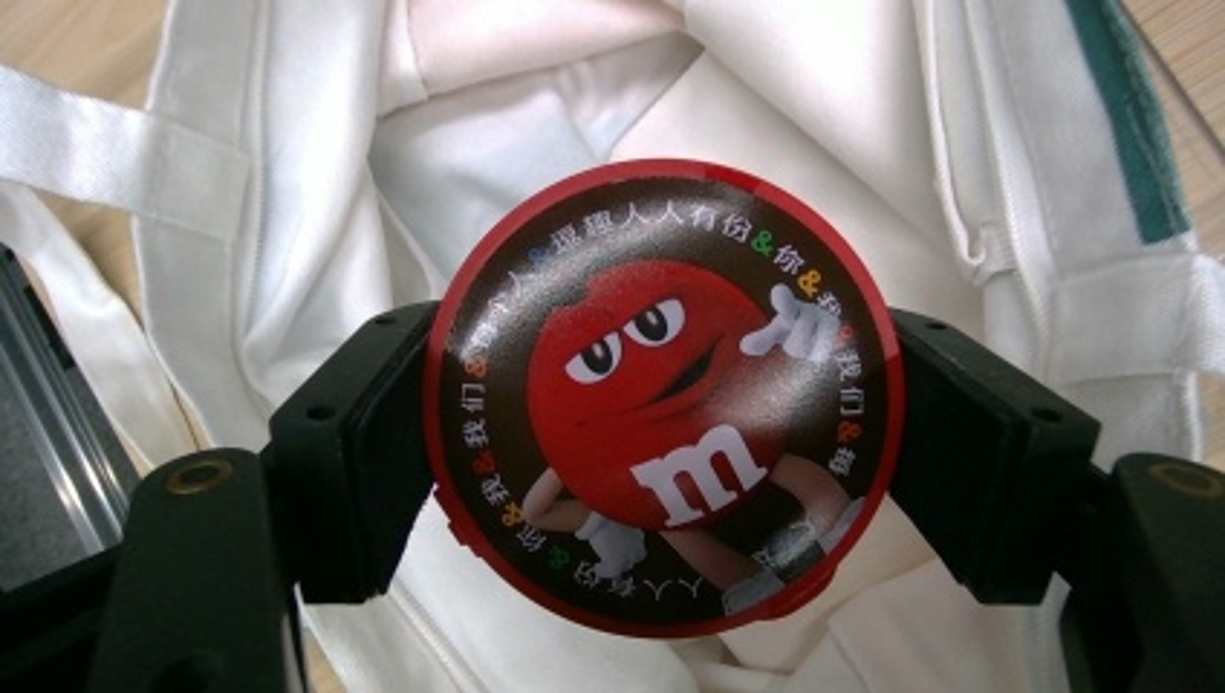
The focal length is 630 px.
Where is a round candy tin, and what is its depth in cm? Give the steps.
Location: (665, 368)
Edge pixels: (426, 399), (899, 399)
Span in pixels = 899 - 426 = 473 px
Actual span ≈ 5.6 cm
Distance from the camera = focal length * actual span / span in pixels = 630 * 5.6 / 473 = 7.5 cm
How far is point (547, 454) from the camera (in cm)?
7.3
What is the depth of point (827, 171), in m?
0.208
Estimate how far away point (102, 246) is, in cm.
25.2
